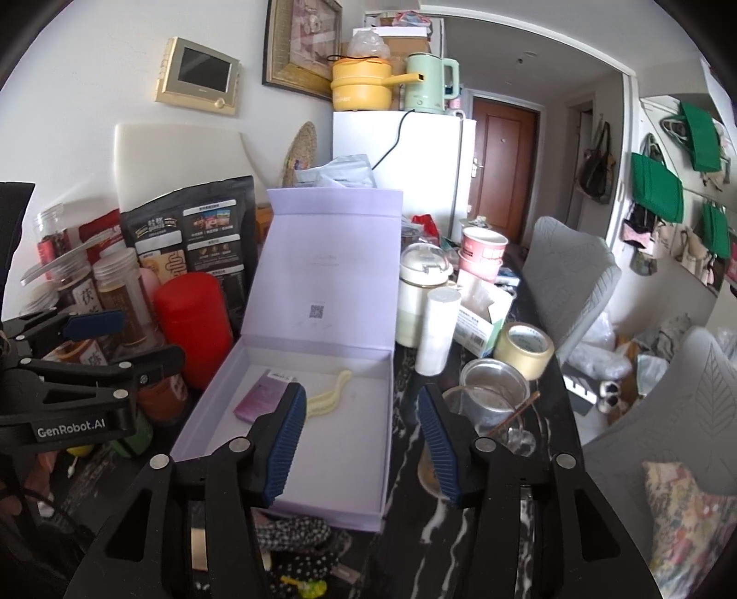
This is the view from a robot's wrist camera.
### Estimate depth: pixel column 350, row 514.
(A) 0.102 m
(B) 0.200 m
B

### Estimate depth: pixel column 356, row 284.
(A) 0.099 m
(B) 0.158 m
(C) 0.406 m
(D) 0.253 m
C

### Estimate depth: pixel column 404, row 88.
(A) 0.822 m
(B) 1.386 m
A

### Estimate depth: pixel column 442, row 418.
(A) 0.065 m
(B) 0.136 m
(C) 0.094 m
C

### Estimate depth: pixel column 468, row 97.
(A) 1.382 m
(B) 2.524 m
B

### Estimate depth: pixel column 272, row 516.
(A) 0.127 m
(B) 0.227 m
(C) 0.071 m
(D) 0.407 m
B

